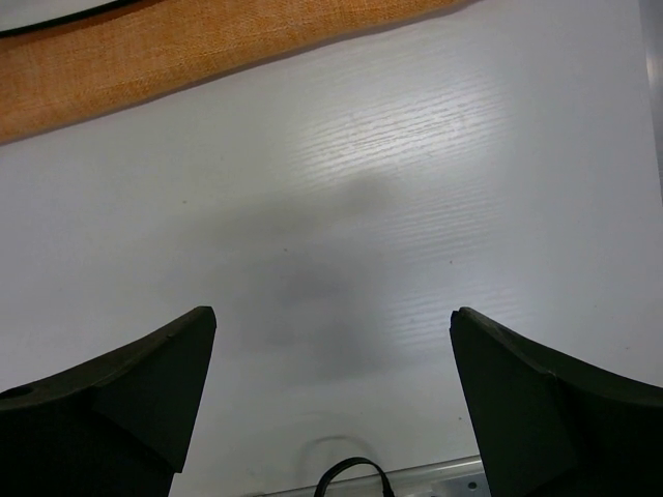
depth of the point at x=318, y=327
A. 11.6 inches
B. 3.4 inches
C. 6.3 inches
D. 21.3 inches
A
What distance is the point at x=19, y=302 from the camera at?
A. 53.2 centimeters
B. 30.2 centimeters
B
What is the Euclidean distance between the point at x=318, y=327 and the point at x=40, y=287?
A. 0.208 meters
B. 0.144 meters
A
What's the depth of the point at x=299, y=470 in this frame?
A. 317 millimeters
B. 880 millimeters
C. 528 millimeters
A
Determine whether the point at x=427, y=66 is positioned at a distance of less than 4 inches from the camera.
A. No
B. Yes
A
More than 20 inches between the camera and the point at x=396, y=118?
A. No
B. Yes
A
